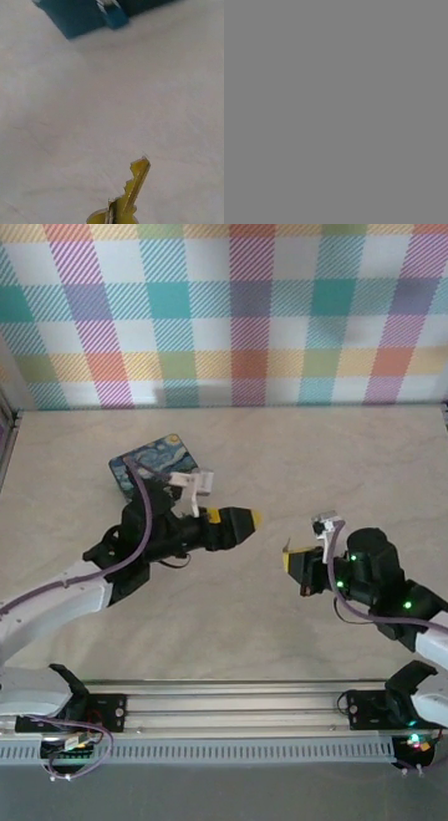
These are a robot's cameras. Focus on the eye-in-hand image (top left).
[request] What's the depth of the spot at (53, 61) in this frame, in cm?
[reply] 45.5 cm
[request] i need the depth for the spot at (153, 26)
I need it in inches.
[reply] 15.7 in
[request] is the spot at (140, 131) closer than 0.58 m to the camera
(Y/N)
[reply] Y
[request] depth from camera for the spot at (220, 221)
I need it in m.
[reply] 0.246 m
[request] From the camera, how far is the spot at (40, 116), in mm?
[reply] 408 mm
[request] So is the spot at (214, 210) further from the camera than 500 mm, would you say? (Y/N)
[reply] N
